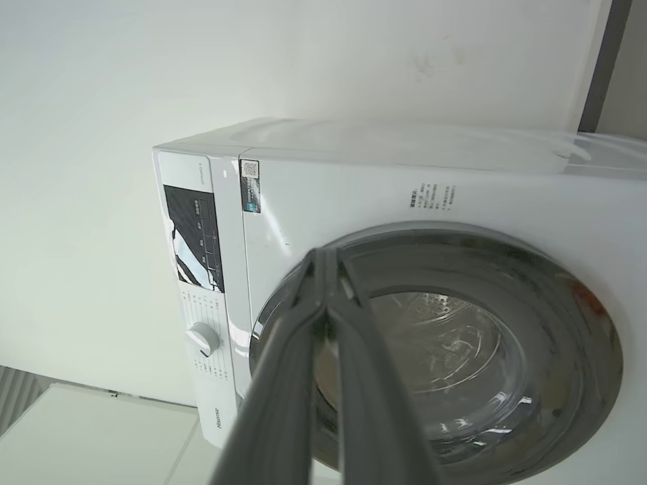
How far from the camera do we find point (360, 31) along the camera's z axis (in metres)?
0.830

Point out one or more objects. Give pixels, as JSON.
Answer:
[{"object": "door", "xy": [499, 337]}]

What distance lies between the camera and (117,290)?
4.218ft

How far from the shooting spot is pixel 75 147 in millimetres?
1083

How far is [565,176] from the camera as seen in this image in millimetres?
354

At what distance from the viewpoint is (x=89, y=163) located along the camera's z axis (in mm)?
1098

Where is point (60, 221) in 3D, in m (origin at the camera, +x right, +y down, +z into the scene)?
(-0.987, -0.077, 1.219)

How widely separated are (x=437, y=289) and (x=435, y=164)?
0.148 meters

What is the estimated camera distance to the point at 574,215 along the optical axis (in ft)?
1.200

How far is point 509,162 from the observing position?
0.412m

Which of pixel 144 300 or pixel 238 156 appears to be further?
pixel 144 300

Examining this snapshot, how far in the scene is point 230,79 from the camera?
92.1cm

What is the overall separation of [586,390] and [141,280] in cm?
132.5

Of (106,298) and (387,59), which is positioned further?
(106,298)

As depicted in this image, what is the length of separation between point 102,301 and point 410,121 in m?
1.305

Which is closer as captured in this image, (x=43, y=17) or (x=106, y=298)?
(x=43, y=17)

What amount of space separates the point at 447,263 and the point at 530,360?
21.4cm

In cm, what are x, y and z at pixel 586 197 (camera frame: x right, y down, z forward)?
(28.6, -4.9, 35.6)
